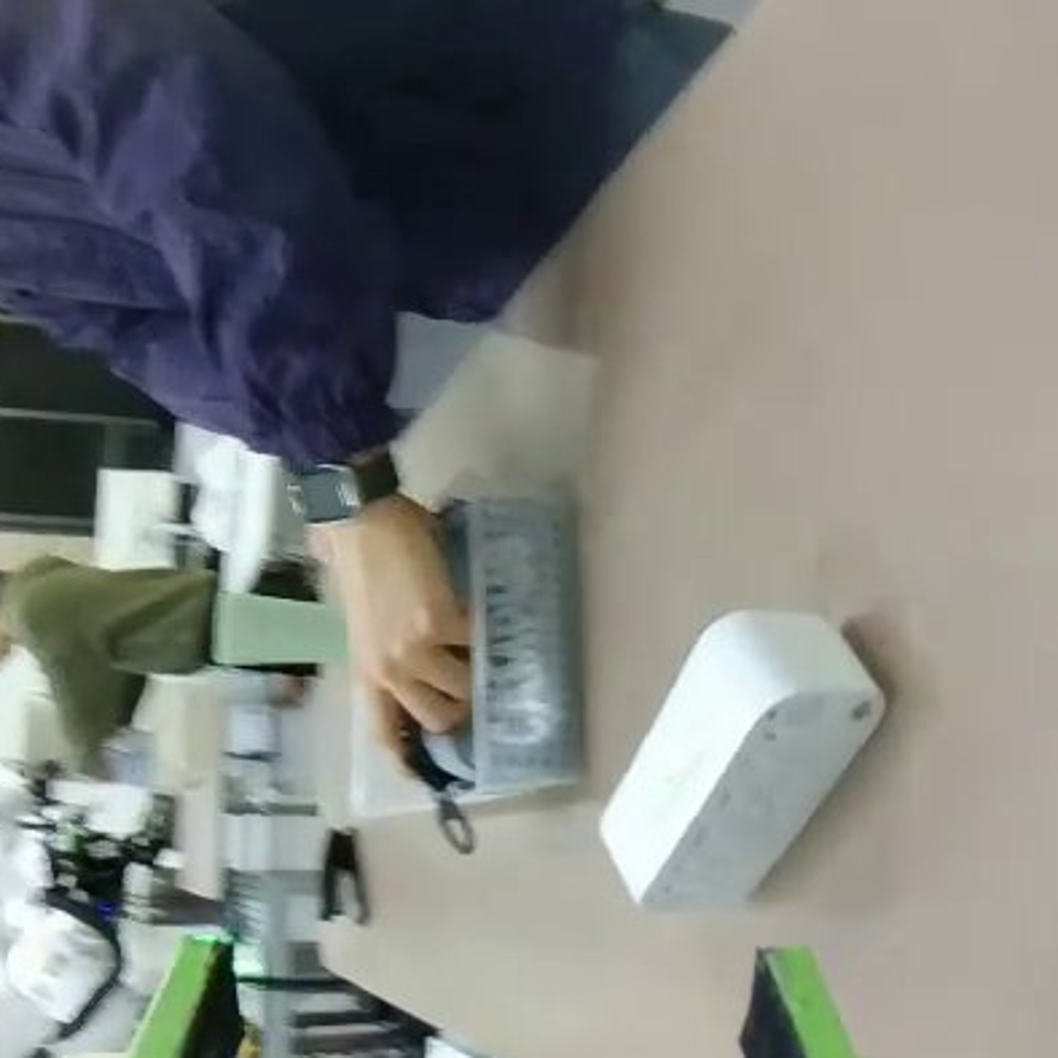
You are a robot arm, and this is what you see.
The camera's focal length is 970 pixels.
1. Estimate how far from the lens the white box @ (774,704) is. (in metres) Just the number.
0.33
